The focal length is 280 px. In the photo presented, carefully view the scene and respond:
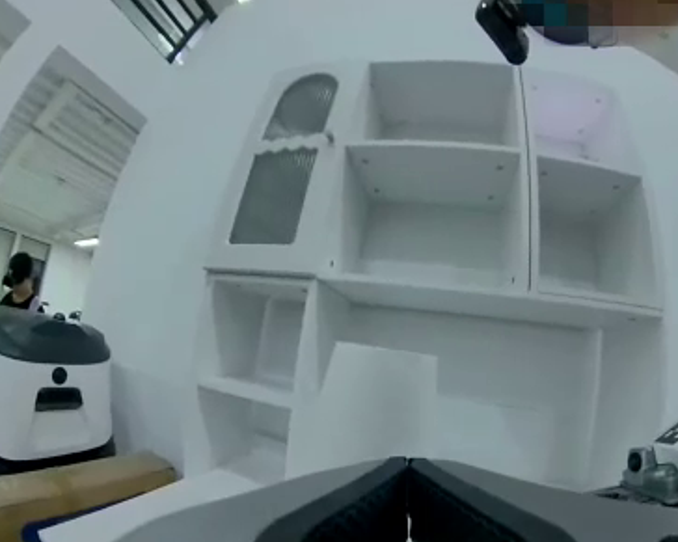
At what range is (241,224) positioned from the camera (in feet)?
2.195

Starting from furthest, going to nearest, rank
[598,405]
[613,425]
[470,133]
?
[470,133]
[598,405]
[613,425]

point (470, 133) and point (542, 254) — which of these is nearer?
point (542, 254)

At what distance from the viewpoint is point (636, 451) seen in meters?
0.119

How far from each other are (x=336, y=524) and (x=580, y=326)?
75.9 cm

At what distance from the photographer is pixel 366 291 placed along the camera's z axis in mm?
610

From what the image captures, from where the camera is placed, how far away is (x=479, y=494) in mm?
58

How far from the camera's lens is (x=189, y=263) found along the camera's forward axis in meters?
1.080

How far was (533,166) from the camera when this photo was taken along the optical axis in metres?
0.485

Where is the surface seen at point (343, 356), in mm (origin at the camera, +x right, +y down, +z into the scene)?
(3, 84, 269)

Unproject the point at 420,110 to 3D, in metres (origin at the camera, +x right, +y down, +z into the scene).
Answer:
(0.234, -0.520, 0.837)

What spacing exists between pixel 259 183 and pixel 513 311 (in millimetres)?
656

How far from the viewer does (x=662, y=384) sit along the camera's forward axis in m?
0.269

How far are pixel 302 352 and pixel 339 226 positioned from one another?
294mm

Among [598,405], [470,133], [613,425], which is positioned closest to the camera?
[613,425]

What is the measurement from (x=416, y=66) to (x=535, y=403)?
3.159 ft

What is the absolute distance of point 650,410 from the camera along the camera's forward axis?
10.94 inches

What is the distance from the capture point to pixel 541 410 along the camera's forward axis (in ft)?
1.721

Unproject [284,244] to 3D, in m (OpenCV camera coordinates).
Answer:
(-0.114, -0.055, 0.601)

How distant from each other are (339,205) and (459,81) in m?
0.507

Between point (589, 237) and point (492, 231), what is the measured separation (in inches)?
11.37

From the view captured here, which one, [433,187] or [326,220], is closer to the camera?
[326,220]
